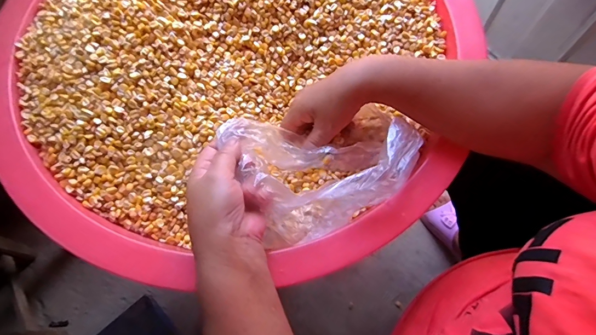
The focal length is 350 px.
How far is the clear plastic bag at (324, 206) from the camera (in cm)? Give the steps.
Opposite edges: (215, 144), (422, 144)
True size ≈ 22.2 cm
Size in the image = 422 − 215 = 207 px
Depth = focal length × true size ÷ size in the image = 350 × 22.2 ÷ 207 = 37.5 cm
